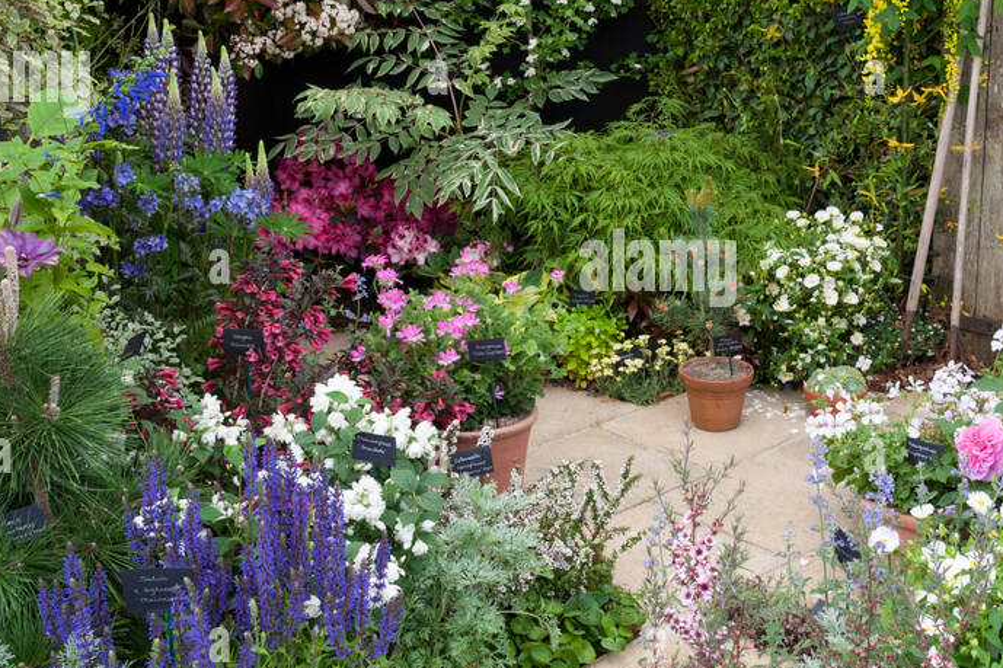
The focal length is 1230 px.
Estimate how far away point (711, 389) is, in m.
4.617
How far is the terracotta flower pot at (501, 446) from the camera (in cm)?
393.4
